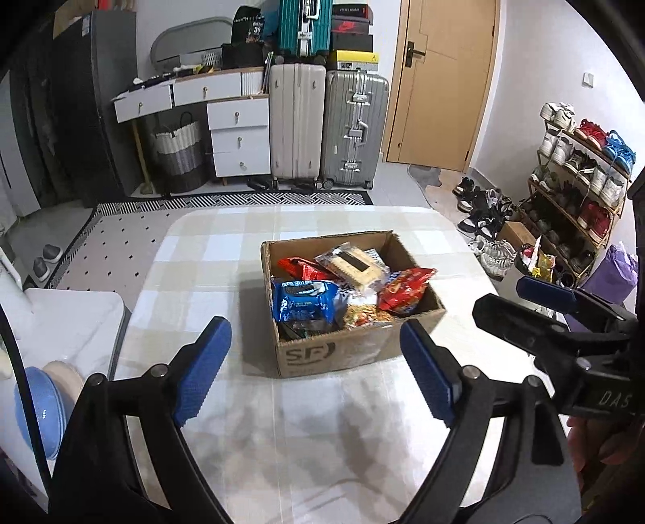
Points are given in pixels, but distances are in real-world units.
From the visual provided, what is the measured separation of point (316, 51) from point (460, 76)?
1.556 m

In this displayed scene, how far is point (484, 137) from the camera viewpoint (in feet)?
7.051

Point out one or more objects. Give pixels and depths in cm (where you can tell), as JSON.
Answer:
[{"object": "blue cookie pack", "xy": [302, 300], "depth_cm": 30.5}, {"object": "red chip bag", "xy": [407, 290], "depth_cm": 33.3}, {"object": "checked tablecloth", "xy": [226, 250], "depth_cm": 52.8}, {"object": "clear cracker pack", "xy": [355, 266]}, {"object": "woven basket", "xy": [177, 155], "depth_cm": 145.6}, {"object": "cardboard box", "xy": [343, 355], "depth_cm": 31.2}]

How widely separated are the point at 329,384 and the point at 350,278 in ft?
0.536

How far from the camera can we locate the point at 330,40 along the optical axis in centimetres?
116.1

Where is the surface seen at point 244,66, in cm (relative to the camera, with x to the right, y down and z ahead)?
(-45.0, -115.5, 117.7)

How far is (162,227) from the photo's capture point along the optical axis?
1.383m

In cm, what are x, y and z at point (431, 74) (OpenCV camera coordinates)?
(105.2, -163.6, 166.2)

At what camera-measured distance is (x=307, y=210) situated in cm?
65.3

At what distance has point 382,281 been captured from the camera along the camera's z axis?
35.2cm

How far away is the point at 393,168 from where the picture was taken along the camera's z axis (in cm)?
217.3

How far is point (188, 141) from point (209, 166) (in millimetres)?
299

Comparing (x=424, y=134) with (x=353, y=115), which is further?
(x=424, y=134)

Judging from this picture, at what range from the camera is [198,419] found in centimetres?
27.1

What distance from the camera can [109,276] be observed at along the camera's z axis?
106.4 centimetres

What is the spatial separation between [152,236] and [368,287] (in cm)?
148.3

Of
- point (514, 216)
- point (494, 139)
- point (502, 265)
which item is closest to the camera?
point (502, 265)

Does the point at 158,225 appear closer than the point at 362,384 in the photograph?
No
